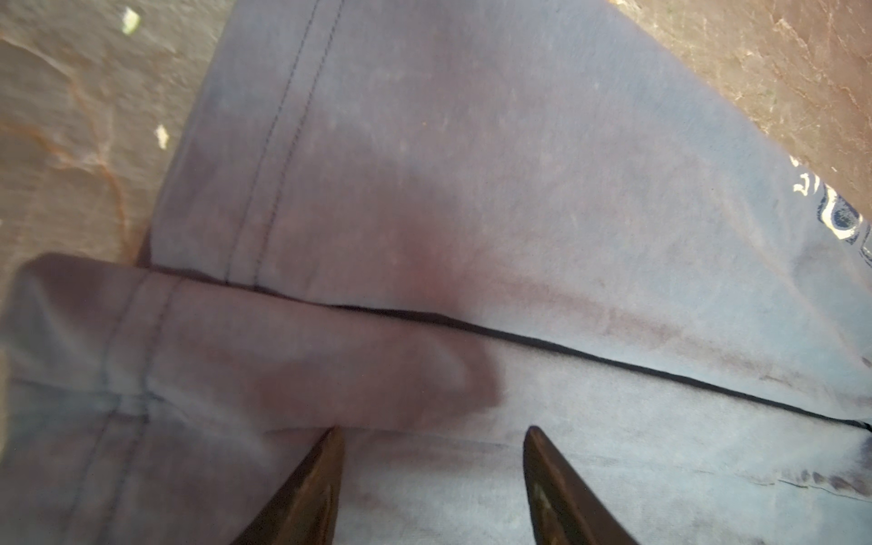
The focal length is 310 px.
required vertical gripper shift to the cloth seen at (483, 163), wrist frame: Up by 7.0 cm
the cloth seen at (483, 163) left or right of hand: Right
forward end effector travel left to the cloth seen at (483, 163): 5.8 cm
